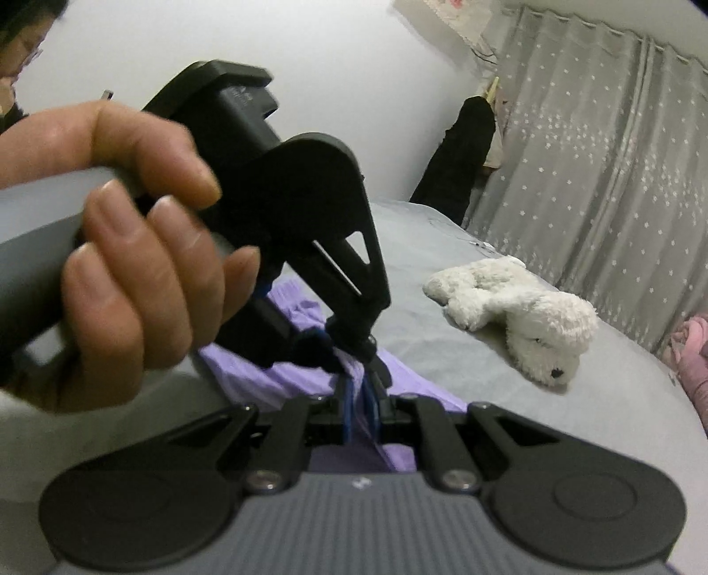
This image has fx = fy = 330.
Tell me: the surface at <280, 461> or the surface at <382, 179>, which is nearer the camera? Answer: The surface at <280, 461>
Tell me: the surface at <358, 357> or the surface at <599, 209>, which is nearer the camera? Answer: The surface at <358, 357>
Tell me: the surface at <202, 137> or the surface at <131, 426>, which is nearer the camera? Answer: The surface at <202, 137>
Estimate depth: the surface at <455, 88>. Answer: ~211.0cm
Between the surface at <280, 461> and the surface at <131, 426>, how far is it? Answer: ~13.4cm
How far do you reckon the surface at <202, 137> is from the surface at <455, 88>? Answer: ~272.1cm
